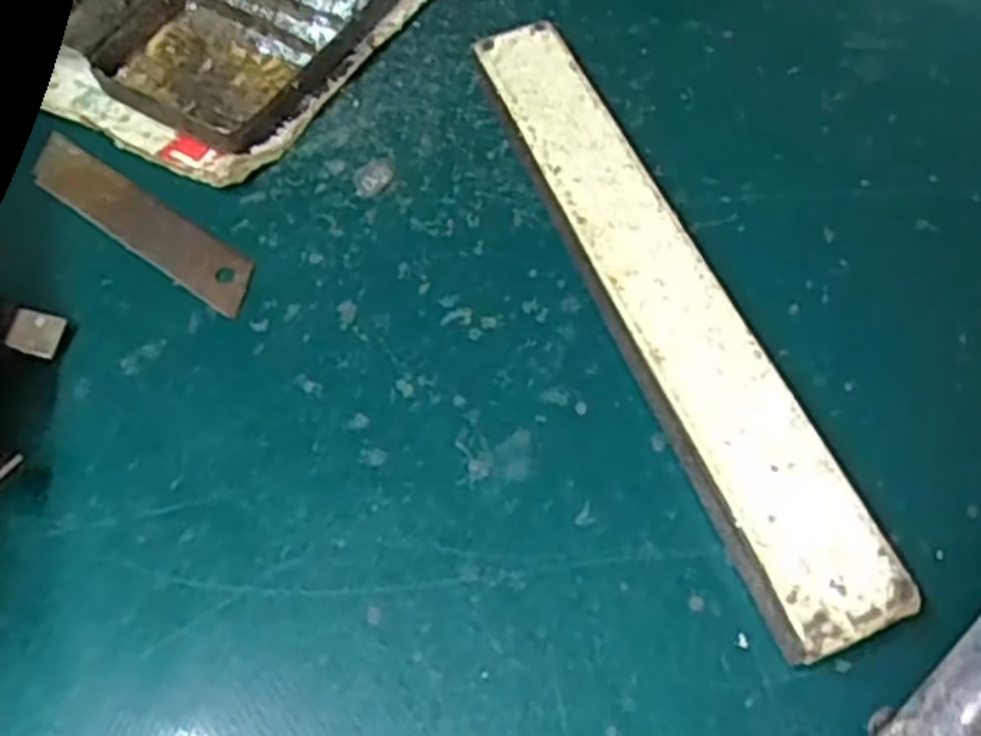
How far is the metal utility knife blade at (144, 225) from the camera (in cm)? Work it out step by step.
Edges: (38, 156), (246, 296)
Real size ≈ 7.6 cm
Size in the image = √((246 - 38)² + (296 - 156)²) = 251 px
Focal length ≈ 960 px
Distance = focal length × real size / size in the image = 960 × 7.6 / 251 = 29.1 cm
